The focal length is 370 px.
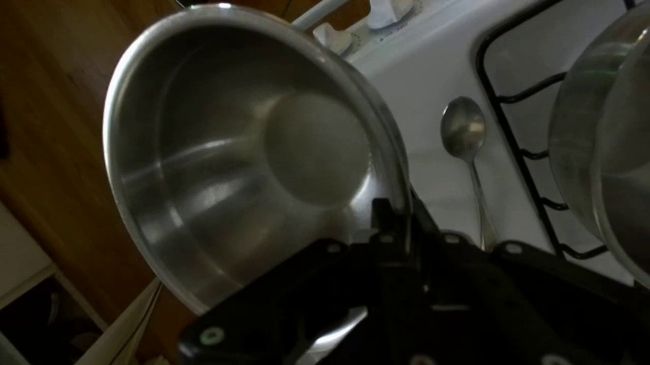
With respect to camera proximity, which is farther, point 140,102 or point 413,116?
point 413,116

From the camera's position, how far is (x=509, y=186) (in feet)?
1.222

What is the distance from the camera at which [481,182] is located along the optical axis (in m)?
0.373

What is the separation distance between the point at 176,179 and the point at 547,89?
327 mm

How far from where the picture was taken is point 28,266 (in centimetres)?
141.3

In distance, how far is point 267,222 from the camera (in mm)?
241

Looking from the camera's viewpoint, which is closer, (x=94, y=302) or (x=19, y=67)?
(x=19, y=67)

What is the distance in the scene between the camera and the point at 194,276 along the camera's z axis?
0.729 ft

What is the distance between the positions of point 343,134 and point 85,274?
171.3 cm

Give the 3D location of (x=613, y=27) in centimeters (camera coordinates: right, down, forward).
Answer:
(18.9, -10.4, 24.8)

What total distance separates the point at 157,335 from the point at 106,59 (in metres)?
1.155

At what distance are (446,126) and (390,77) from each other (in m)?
0.070

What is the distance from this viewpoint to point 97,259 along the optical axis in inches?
59.54

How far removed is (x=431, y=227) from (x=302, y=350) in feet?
0.211

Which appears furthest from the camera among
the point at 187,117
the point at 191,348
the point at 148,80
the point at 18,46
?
the point at 18,46

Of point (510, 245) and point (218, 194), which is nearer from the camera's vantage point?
point (510, 245)

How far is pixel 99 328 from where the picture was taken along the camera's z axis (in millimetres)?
1576

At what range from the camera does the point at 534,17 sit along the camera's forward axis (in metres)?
0.328

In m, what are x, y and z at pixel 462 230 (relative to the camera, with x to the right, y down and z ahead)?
(0.141, 0.049, 0.391)

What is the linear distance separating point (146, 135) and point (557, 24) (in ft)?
1.136

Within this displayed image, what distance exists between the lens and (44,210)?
146.8cm

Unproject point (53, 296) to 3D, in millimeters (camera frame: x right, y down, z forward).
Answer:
(-1102, 451, 1495)

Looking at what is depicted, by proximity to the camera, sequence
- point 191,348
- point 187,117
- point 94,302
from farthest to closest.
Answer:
point 94,302 → point 187,117 → point 191,348
